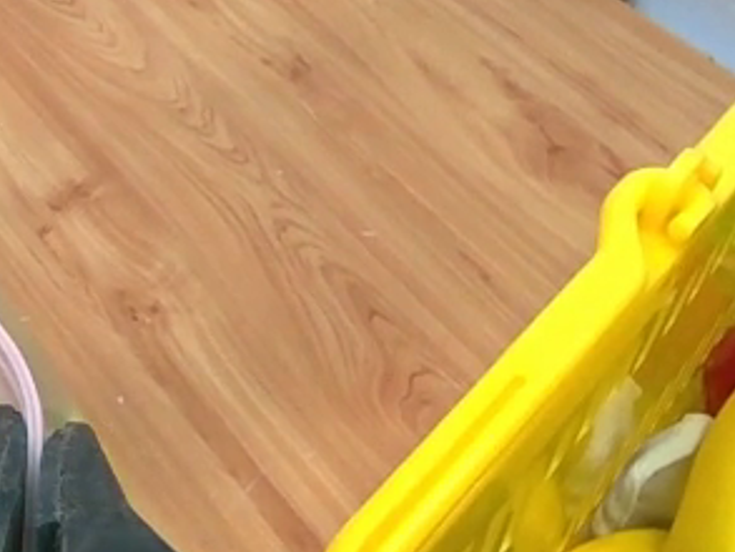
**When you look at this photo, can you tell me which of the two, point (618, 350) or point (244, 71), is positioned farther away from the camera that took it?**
point (244, 71)

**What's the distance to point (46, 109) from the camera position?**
roughly 61.9 cm

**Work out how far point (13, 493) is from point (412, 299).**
roughly 46.9 cm

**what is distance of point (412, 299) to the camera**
roughly 57.1 cm

